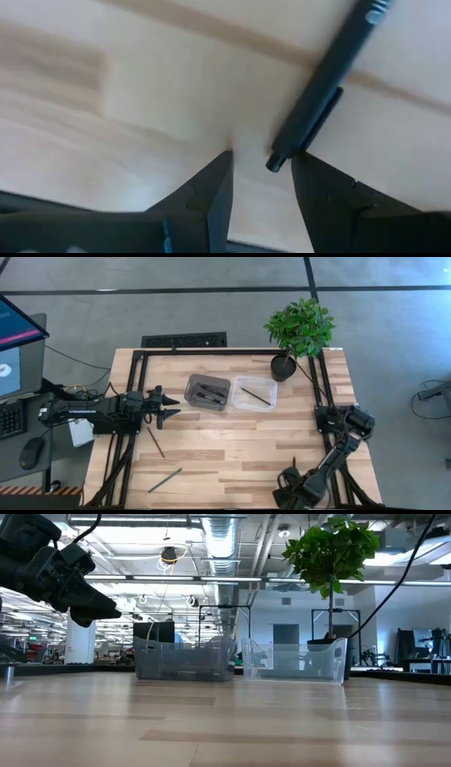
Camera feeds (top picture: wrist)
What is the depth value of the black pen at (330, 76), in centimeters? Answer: 9.2 centimetres
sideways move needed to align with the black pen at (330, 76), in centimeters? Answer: right: 2.3 centimetres
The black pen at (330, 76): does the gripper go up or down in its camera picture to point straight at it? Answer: up
